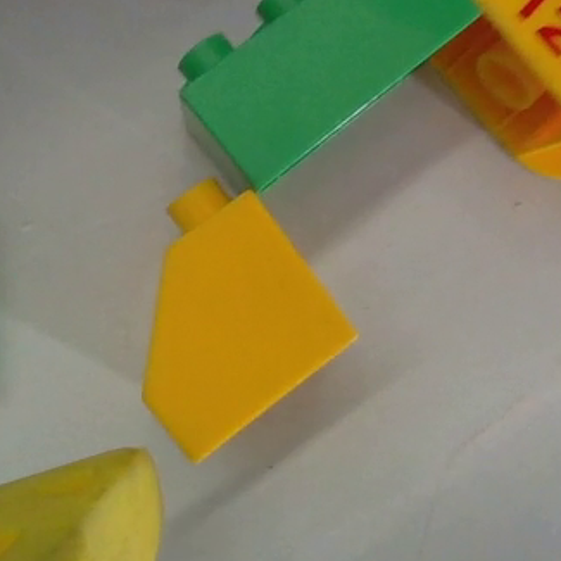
> Give the straight-line distance between the yellow slope brick located at (244, 318) and the tool tip. Tell me briefly.
About 3.1 cm from the yellow slope brick located at (244, 318).
> Say how far the tool tip is from the green brick located at (330, 50). Tell me briefly.
Looks like 6.5 cm.
